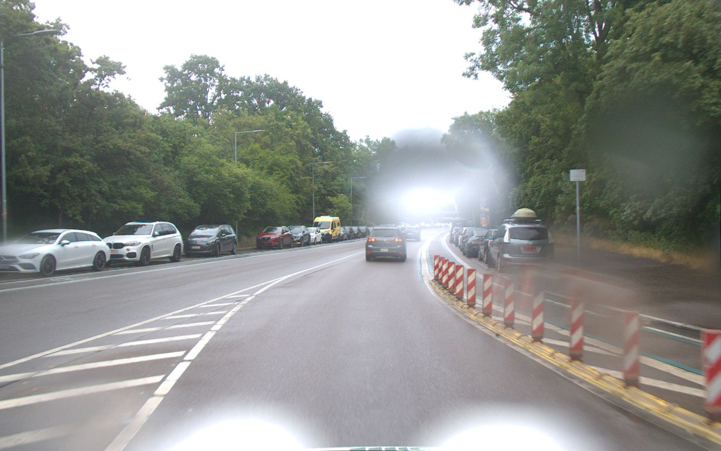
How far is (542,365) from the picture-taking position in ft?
24.5

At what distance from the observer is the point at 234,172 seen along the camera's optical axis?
39825 mm

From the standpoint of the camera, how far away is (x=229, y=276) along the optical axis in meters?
18.3

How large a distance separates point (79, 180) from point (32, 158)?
3.69 meters

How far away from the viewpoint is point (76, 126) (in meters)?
30.0

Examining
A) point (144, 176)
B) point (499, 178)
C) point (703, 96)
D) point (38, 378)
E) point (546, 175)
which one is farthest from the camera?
point (499, 178)

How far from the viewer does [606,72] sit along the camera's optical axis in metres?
15.7

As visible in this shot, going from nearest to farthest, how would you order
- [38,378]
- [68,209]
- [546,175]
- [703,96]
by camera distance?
1. [38,378]
2. [703,96]
3. [68,209]
4. [546,175]

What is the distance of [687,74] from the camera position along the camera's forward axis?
502 inches

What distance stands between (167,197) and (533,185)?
2380 centimetres

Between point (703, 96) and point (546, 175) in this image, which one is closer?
point (703, 96)

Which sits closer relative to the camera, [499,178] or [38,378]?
[38,378]

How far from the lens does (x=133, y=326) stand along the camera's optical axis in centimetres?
923

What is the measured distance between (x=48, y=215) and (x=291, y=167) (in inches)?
1151

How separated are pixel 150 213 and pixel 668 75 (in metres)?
29.1

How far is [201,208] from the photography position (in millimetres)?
37031

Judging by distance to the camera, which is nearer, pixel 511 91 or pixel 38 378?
pixel 38 378

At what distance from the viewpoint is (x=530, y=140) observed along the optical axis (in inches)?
1655

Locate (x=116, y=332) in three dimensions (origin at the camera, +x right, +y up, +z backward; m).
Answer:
(-3.58, -1.50, -8.68)

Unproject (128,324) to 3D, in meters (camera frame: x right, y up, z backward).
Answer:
(-3.66, -1.50, -9.33)

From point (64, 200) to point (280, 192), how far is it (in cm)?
2477

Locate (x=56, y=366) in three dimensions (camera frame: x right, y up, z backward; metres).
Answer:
(-3.33, -1.48, -6.53)

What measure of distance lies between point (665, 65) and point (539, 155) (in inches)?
1361
